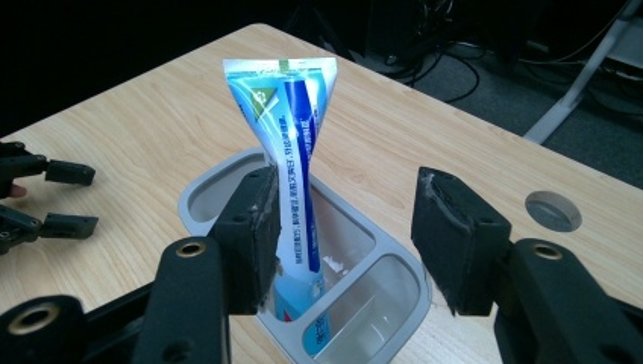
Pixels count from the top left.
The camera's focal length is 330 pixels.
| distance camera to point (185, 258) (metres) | 0.07 |
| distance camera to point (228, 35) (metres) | 0.57 |
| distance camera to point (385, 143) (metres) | 0.39 |
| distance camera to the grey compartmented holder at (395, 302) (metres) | 0.18 |
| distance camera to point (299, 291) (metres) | 0.18 |
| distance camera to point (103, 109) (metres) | 0.44 |
